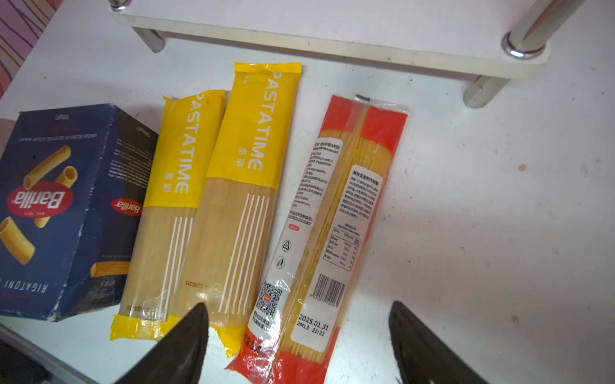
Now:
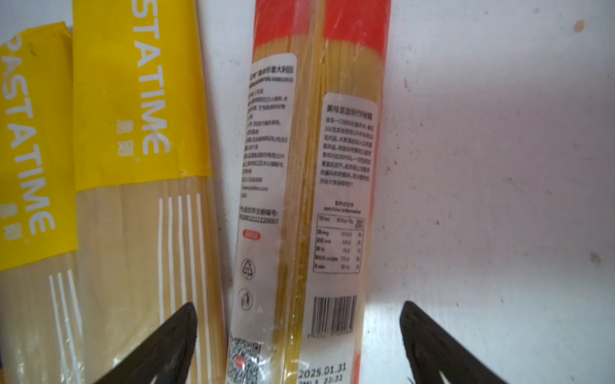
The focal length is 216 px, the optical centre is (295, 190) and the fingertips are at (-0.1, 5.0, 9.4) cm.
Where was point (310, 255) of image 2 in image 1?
[324, 248]
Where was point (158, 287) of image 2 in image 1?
[235, 240]
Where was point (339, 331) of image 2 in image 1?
[329, 301]
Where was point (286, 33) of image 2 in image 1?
[340, 128]
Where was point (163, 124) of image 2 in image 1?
[261, 155]
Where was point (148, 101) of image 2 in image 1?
[258, 141]
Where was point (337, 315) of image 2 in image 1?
[330, 291]
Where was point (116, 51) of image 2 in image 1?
[249, 113]
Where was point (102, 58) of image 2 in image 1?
[241, 115]
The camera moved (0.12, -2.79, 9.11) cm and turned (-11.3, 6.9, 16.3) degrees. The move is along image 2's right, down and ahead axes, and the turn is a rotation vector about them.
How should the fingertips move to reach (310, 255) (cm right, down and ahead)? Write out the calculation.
Match in image 1: (324, 248)
Lens distortion: small
Without the rotation = (324, 248) rotated by (11.3, -6.9, -16.3) degrees = (306, 198)
Shift in y = 198 − 255 = -57 px
Pixels from centre = 198 − 190 = 8 px
Depth = (focal length × move down − pixels from centre × move ahead) ÷ shift = (216 × (-2.79) − 8 × 9.11) ÷ (-57) = (-602.64 − 72.88) ÷ (-57) = -675.52 ÷ (-57) = 11.9 cm
Right of the camera ≈ 0.8 cm
Down from the camera ≈ 3.3 cm
From the fingertips = (right, down, depth) − fingertips = (0.8, 3.3, 11.9) − (-0.1, 5.0, 9.4) = (0.9, -1.7, 2.5) cm
Between the fingers? no
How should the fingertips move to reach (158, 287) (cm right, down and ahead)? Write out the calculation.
Match in image 1: (235, 240)
Lens distortion: small
Without the rotation = (235, 240) rotated by (11.3, -6.9, -16.3) degrees = (220, 217)
Shift in y = 217 − 287 = -70 px
Pixels from centre = 217 − 190 = 27 px
Depth = (focal length × move down − pixels from centre × move ahead) ÷ shift = (216 × (-2.79) − 27 × 9.11) ÷ (-70) = (-602.64 − 245.97) ÷ (-70) = -848.61 ÷ (-70) = 12.1 cm
Right of the camera ≈ -7.6 cm
Down from the camera ≈ 5.1 cm
From the fingertips = (right, down, depth) − fingertips = (-7.6, 5.1, 12.1) − (-0.1, 5.0, 9.4) = (-7.5, 0.1, 2.7) cm
Between the fingers? no
